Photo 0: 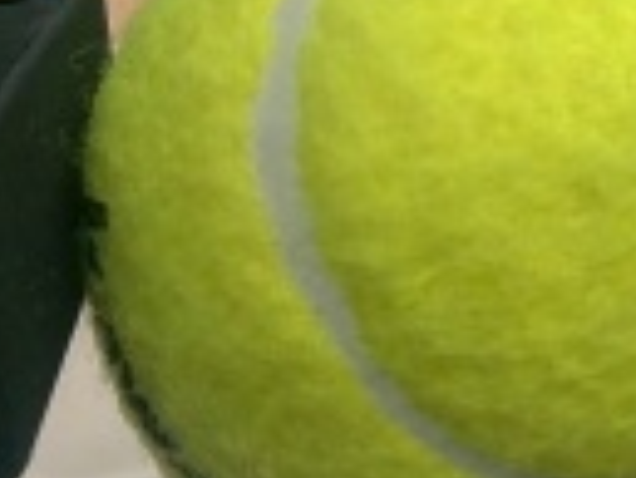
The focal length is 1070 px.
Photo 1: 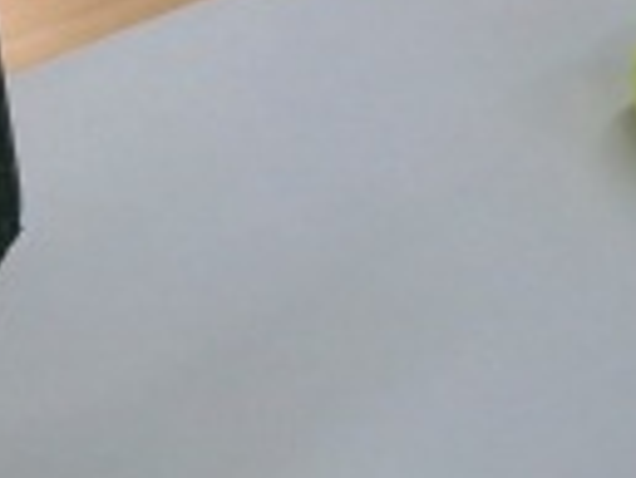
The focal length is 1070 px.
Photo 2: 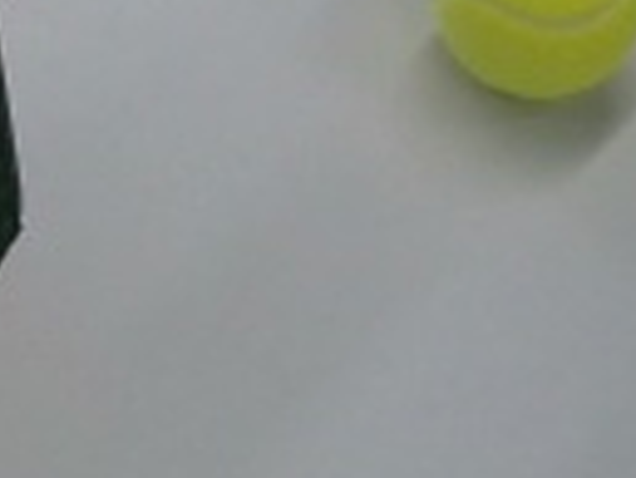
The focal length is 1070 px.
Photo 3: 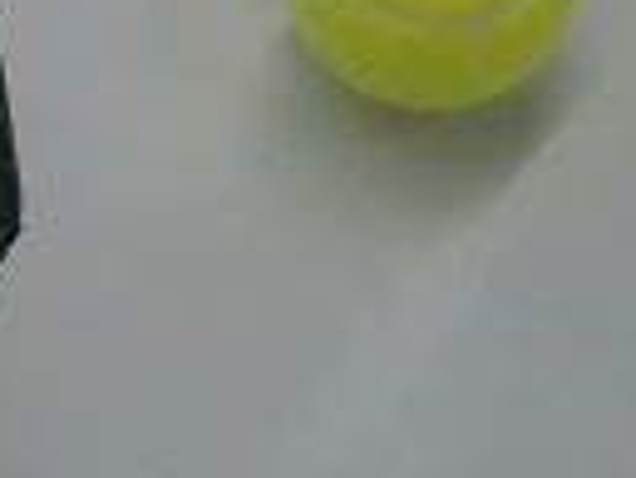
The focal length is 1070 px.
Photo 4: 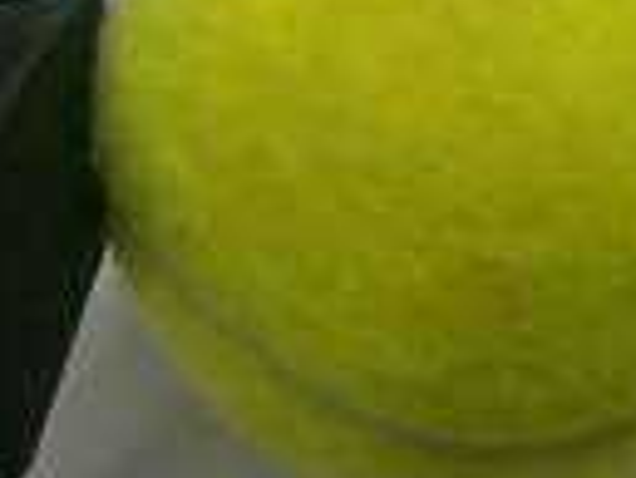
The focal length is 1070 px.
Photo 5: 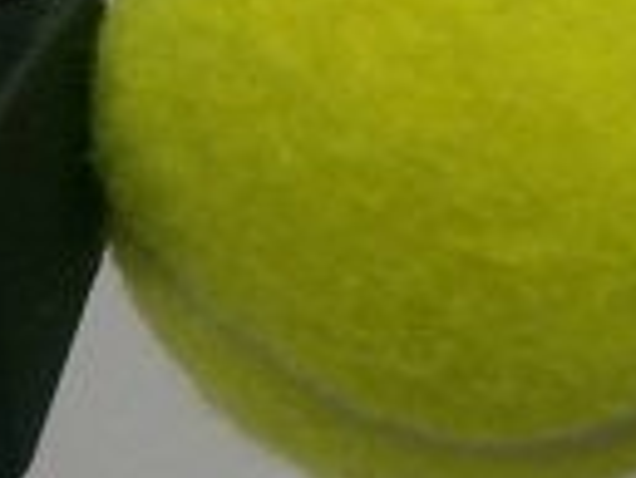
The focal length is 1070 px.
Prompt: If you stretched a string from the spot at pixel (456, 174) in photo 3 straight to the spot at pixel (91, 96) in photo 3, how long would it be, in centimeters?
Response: The real-world distance between the spot at pixel (456, 174) in photo 3 and the spot at pixel (91, 96) in photo 3 is approximately 8.7 centimeters.

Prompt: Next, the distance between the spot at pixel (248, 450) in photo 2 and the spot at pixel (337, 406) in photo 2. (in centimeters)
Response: Measured in 3D, the distance from the spot at pixel (248, 450) in photo 2 to the spot at pixel (337, 406) in photo 2 is 2.5 centimeters.

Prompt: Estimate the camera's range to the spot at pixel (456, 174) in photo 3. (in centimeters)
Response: The distance between the camera and the spot at pixel (456, 174) in photo 3 comes out to 24.6 centimeters.

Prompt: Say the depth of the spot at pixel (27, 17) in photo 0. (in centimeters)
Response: Looking through the camera, the spot at pixel (27, 17) in photo 0 is about 9.9 centimeters away.

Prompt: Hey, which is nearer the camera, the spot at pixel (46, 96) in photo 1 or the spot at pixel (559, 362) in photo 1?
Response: Of the spot at pixel (46, 96) in photo 1 and the spot at pixel (559, 362) in photo 1, nearest the camera position is the spot at pixel (559, 362) in photo 1.

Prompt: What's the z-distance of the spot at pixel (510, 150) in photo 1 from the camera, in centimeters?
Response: The z-distance from the camera to the spot at pixel (510, 150) in photo 1 is 40.1 centimeters.

